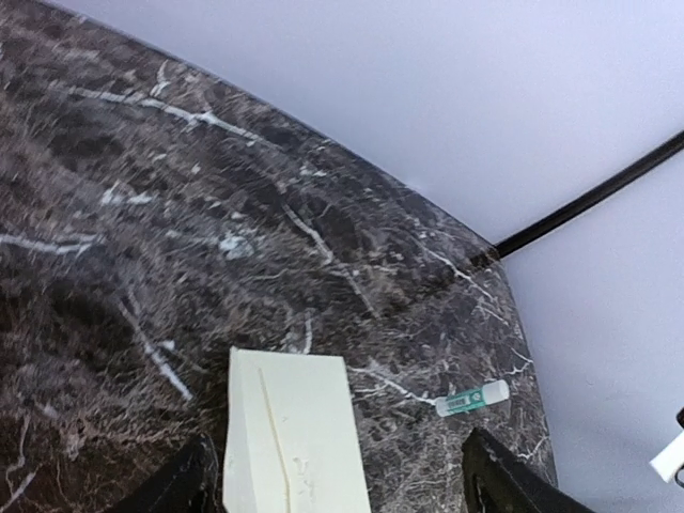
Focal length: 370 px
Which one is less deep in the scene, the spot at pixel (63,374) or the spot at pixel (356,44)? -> spot at pixel (63,374)
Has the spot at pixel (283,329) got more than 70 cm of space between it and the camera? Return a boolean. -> false
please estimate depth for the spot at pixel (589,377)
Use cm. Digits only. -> 65.7
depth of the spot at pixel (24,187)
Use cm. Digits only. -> 20.2
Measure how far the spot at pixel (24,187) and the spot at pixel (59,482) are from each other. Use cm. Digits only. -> 20.5
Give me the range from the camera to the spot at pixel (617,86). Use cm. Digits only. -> 48.8
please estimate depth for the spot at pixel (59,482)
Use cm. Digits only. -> 14.3
